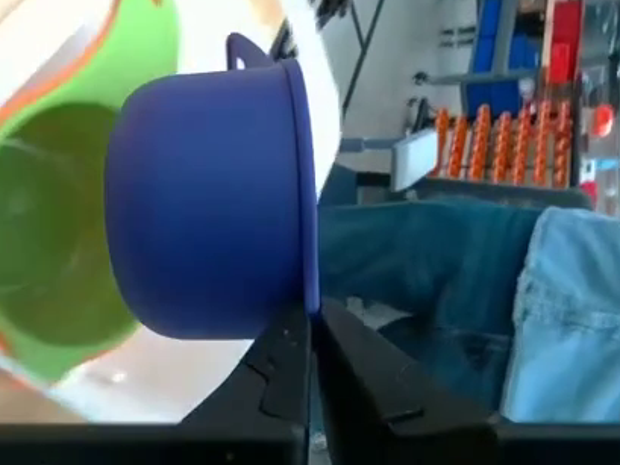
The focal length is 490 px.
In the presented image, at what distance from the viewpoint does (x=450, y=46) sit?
4214 millimetres

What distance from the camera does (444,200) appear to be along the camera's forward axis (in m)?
0.74

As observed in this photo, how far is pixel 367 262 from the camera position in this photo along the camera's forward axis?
29.17 inches

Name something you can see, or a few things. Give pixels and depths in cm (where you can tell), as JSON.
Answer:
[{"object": "green cup", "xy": [50, 258]}, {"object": "dark blue measuring cup", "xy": [209, 203], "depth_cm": 10.5}]

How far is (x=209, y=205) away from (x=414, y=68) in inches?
161.08

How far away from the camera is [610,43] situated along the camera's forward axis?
13.219 ft

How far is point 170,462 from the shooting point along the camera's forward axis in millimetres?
33

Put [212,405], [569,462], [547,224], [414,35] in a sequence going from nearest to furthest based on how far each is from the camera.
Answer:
1. [569,462]
2. [212,405]
3. [547,224]
4. [414,35]

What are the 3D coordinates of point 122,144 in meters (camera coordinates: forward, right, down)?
(0.111, -0.044, -0.021)

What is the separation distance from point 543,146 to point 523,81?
53.2cm

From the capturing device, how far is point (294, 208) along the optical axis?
10.5cm

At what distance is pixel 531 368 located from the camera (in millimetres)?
600

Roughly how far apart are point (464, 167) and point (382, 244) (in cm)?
298.6

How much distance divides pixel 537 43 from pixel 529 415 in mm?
3931

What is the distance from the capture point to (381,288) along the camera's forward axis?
0.73 metres

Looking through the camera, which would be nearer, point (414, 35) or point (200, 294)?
point (200, 294)

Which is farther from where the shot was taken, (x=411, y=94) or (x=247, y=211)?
(x=411, y=94)

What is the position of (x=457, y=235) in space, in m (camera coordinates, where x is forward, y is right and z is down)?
(0.696, 0.198, 0.004)
